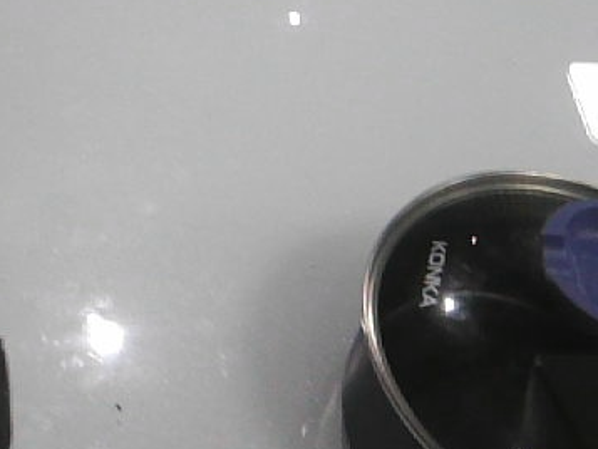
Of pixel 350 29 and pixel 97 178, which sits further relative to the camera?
pixel 350 29

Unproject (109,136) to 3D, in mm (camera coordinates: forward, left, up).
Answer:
(498, 116, 54)

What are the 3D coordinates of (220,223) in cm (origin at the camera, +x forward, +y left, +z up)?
(46.9, 4.5, 0.0)

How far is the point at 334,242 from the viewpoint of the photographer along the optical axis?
472 millimetres

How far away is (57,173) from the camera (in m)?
0.473

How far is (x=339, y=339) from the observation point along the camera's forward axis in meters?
0.432

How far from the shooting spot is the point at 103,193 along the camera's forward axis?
470 mm

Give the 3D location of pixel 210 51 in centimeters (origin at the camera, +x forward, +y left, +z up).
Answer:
(56.0, 6.1, 11.9)

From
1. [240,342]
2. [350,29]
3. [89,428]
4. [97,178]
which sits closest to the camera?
[89,428]

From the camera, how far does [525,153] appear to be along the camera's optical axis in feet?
1.771

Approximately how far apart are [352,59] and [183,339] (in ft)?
0.831

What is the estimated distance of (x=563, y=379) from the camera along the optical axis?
0.323 feet

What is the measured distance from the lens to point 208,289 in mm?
440

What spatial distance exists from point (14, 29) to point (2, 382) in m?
0.493

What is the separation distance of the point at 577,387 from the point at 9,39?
0.514 metres

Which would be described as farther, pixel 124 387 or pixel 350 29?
pixel 350 29

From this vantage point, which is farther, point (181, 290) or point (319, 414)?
point (181, 290)

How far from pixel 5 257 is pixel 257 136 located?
0.556 feet

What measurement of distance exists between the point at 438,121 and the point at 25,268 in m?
0.279

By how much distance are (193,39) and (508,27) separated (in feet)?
0.787

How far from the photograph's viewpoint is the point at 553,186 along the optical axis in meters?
0.395

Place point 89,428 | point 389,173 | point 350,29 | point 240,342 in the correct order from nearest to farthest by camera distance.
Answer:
1. point 89,428
2. point 240,342
3. point 389,173
4. point 350,29

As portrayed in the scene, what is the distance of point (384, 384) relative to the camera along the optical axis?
1.050ft
